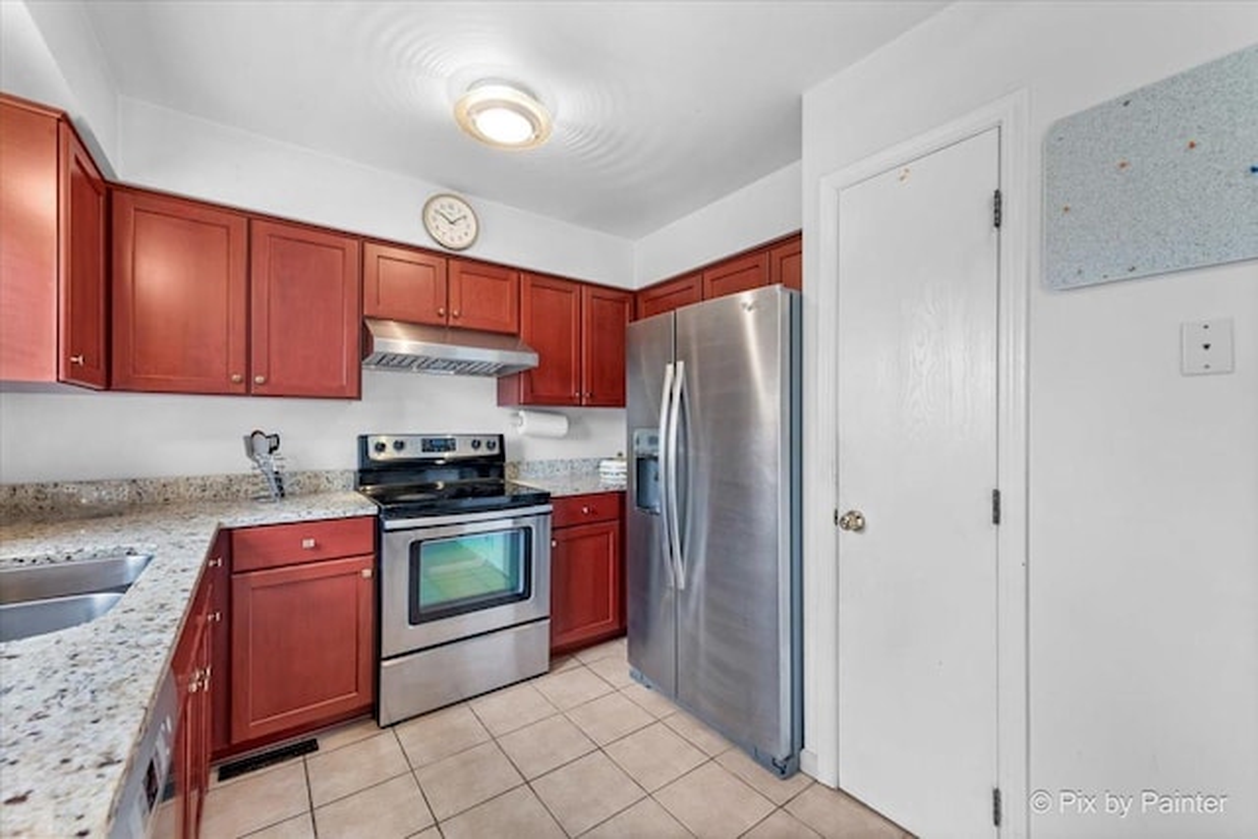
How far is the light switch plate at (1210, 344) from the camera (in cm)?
111.2
